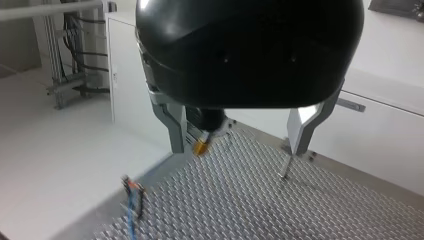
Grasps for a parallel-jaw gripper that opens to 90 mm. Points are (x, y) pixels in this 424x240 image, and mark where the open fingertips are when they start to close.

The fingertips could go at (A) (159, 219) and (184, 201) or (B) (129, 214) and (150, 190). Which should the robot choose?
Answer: B

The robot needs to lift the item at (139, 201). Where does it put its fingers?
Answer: [[116, 187], [153, 210]]

